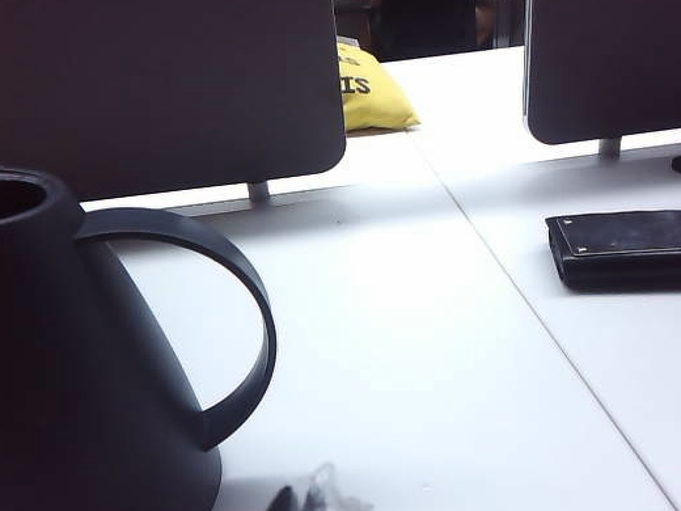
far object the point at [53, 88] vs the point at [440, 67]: point at [440, 67]
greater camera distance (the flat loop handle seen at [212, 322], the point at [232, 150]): point at [232, 150]
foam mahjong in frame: N
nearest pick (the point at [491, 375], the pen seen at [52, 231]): Not visible
